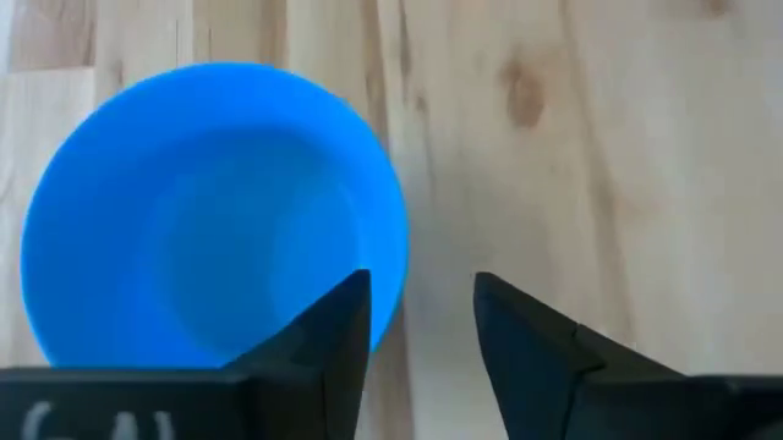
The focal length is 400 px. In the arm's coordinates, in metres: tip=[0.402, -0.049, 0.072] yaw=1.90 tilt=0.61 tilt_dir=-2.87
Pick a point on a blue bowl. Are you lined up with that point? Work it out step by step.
Blue bowl: pixel (215, 203)
Going straight down, the gripper lands at: (413, 307)
Gap right in the picture ≈ -0.086 m
Gap up in the picture ≈ 0.043 m
Picture right, in the arm's axes = (cos(yaw), sin(yaw)) = (cos(1.90), sin(1.90)) = (-0.323, 0.946)
Picture up, in the arm's axes = (-sin(yaw), cos(yaw)) = (-0.946, -0.323)
Move = gap right · picture right + gap up · picture up = -0.086 · (-0.323, 0.946) + 0.043 · (-0.946, -0.323) = (-0.013, -0.095) m
Target = tip + move = (0.402, -0.049) + (-0.013, -0.095) = (0.389, -0.144) m
Length of the move = √((-0.013)² + (-0.095)²) = 0.096 m
Lined up (within 0.02 m)? 0.096 ≥ 0.02, so no
